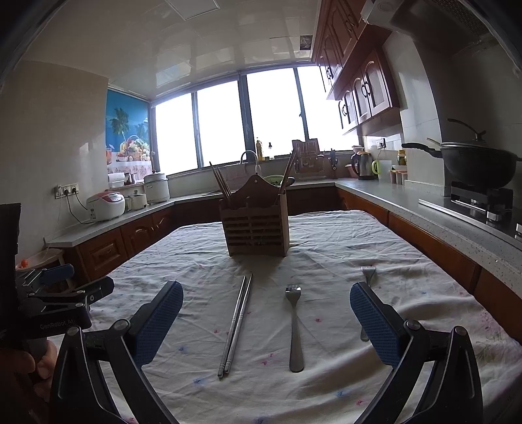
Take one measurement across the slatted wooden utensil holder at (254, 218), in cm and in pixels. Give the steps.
Real span ~ 19.1 cm
Edges: (251, 176), (256, 254)
Apparent span = sqrt((256 - 251)**2 + (254 - 176)**2) = 78 px
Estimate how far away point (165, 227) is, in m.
1.569
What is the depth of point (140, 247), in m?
1.253
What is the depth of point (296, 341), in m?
0.203
